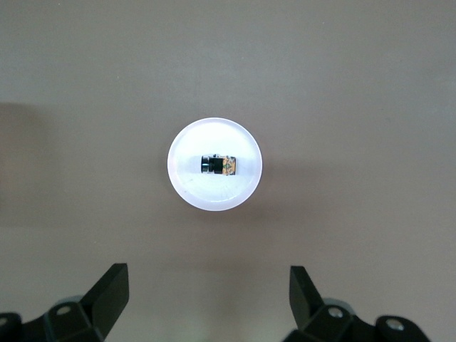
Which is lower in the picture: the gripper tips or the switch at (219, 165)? The gripper tips are lower in the picture.
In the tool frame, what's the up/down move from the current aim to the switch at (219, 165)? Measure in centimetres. Viewed through the wrist-mounted camera, the switch at (219, 165) is displaced vertically from the gripper's boresight by 3.0 centimeters up.
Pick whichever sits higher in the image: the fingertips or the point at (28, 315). The fingertips are higher in the image.
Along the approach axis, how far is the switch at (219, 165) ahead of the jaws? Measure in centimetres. The gripper's remaining advance to be level with the switch at (219, 165) is 37.0 centimeters.
